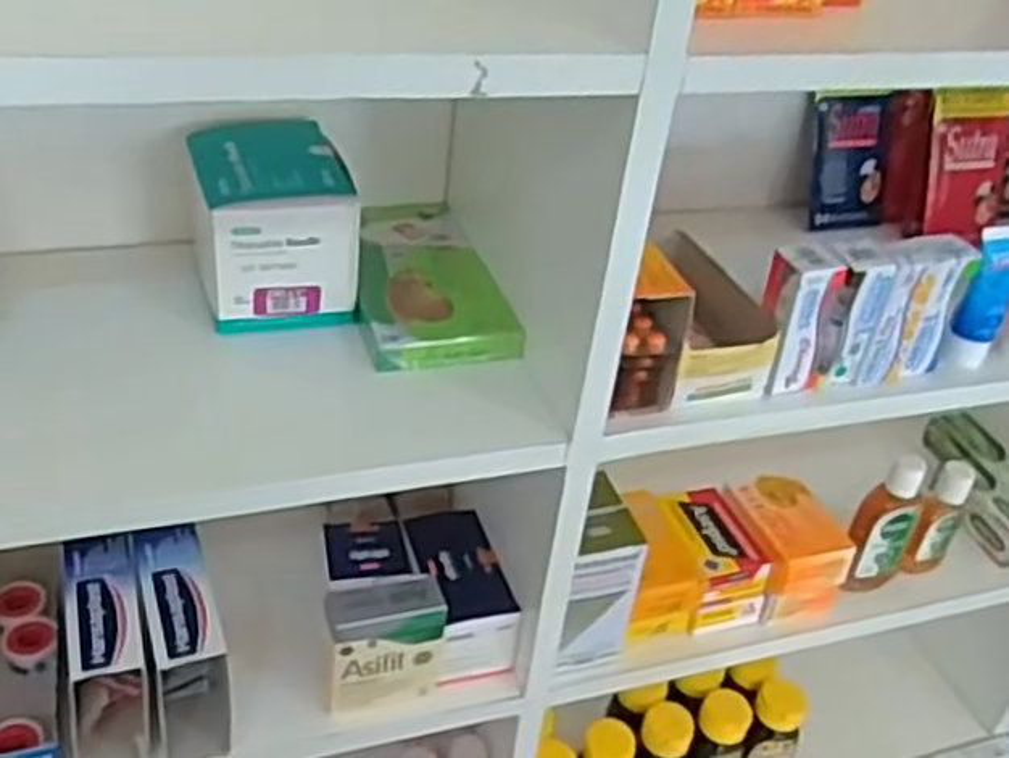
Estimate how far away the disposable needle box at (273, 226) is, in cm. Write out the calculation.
Edges: (273, 119), (273, 329)
Actual size ≈ 13.0 cm
Apparent size = 329 − 119 = 210 px
Focal length ≈ 1080 px
Distance from the camera = focal length × actual size ÷ apparent size = 1080 × 13.0 ÷ 210 = 66.9 cm
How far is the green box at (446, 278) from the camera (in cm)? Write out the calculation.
Edges: (438, 202), (438, 367)
Actual size ≈ 10.7 cm
Apparent size = 367 − 202 = 165 px
Distance from the camera = focal length × actual size ÷ apparent size = 1080 × 10.7 ÷ 165 = 70.0 cm
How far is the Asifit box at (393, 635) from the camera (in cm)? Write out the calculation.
Edges: (384, 580), (383, 701)
Actual size ≈ 7.7 cm
Apparent size = √((384 − 383)² + (701 − 580)²) = 121 px
Distance from the camera = focal length × actual size ÷ apparent size = 1080 × 7.7 ÷ 121 = 68.7 cm
